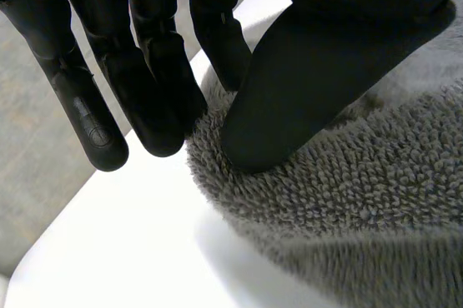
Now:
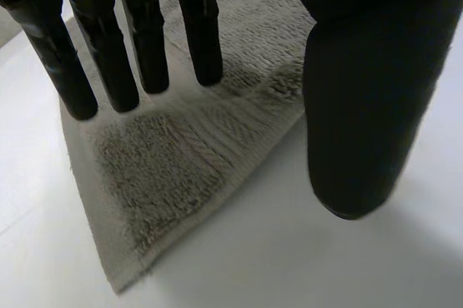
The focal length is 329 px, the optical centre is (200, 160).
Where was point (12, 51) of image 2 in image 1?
[45, 255]
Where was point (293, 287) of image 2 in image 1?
out of view
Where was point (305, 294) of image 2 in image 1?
out of view
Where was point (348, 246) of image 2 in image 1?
out of view
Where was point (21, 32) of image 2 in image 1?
[53, 221]
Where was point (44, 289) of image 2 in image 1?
out of view
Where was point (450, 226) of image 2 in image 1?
out of view
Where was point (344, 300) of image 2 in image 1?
out of view
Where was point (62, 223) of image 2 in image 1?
out of view
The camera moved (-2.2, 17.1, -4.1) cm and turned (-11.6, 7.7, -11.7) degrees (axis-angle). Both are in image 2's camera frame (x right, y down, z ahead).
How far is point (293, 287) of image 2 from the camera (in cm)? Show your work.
Same point in image 1: out of view, so can't triangulate
Estimated depth ≈ 10.3 cm
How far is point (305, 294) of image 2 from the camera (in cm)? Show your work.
Same point in image 1: out of view, so can't triangulate
Estimated depth ≈ 10.1 cm
